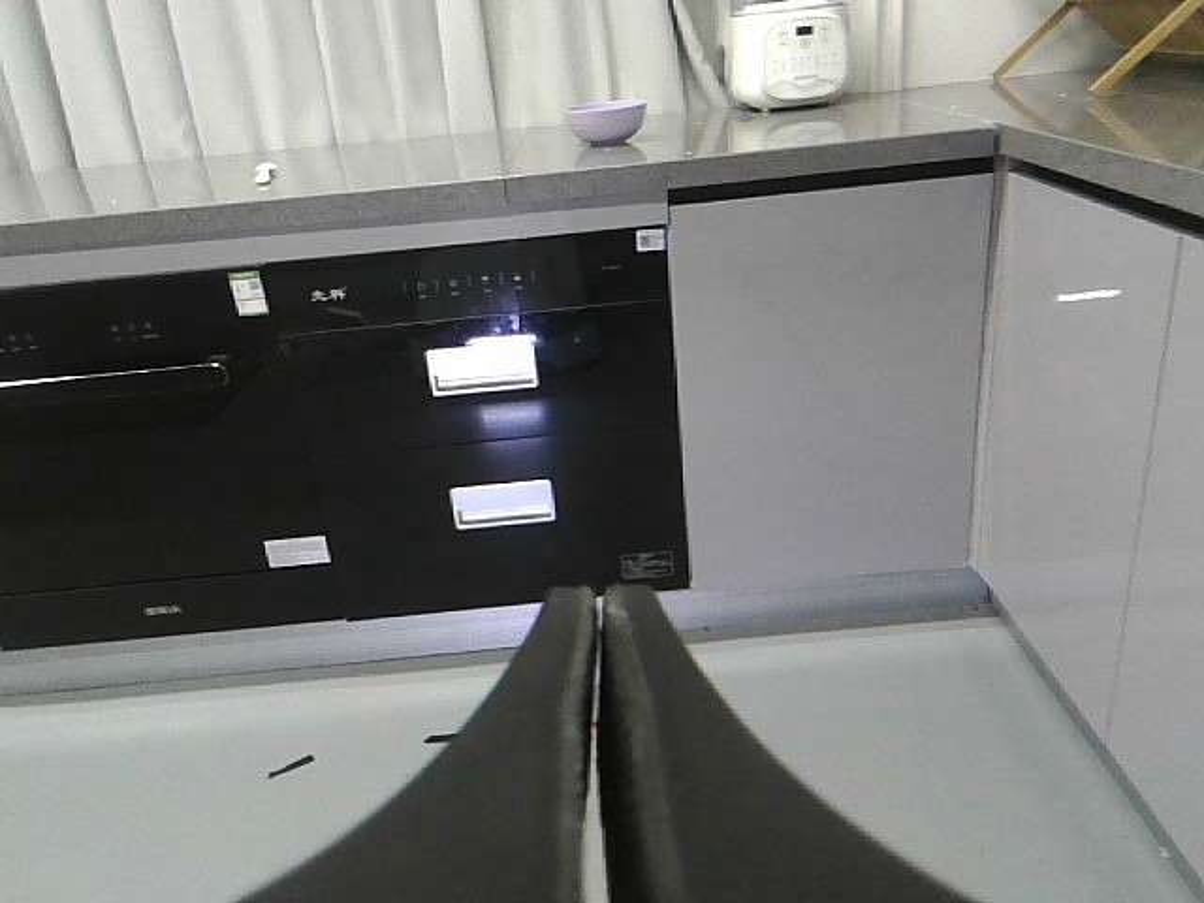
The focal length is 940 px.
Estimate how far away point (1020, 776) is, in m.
1.279
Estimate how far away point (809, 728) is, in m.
1.462
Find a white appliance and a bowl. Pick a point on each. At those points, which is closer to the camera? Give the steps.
White appliance: pixel (787, 46), depth ≈ 162.9 cm
Bowl: pixel (608, 121), depth ≈ 144.9 cm
Compare the depths: 144.9 < 162.9
Answer: bowl
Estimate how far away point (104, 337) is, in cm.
140.8
